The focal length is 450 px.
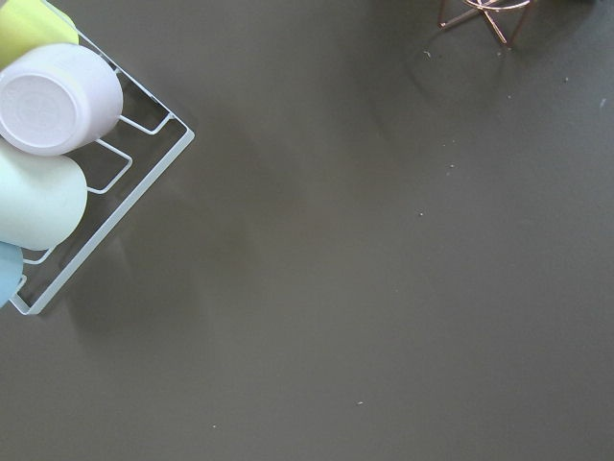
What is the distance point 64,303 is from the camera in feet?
1.360

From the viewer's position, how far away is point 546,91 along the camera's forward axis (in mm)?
376

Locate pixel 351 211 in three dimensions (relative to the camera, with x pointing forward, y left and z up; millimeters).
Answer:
(386, -38, 18)

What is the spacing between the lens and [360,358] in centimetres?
36.4

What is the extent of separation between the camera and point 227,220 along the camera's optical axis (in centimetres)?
40.3

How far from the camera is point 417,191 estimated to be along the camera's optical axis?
0.379 m

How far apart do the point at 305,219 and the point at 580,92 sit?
0.254 m

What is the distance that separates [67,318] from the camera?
0.412 metres

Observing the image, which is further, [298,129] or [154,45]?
[154,45]

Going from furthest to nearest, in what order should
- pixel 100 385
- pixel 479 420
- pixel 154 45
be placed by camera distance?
pixel 154 45
pixel 100 385
pixel 479 420

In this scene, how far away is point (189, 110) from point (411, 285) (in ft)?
0.856

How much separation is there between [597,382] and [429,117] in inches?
9.69

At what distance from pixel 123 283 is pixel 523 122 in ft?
1.241

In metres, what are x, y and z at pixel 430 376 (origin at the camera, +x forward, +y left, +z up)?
(0.352, -0.097, -0.113)

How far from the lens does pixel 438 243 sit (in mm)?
369

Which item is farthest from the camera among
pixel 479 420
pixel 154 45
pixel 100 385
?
pixel 154 45

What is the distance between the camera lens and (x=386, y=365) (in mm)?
359

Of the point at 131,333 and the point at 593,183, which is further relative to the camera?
the point at 131,333

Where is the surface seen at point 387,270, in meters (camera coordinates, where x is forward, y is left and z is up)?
(0.372, -0.066, -0.031)

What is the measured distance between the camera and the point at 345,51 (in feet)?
1.348

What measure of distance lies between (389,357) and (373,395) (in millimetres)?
32

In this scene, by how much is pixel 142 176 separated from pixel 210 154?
0.069 meters

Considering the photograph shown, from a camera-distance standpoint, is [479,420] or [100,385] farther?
[100,385]
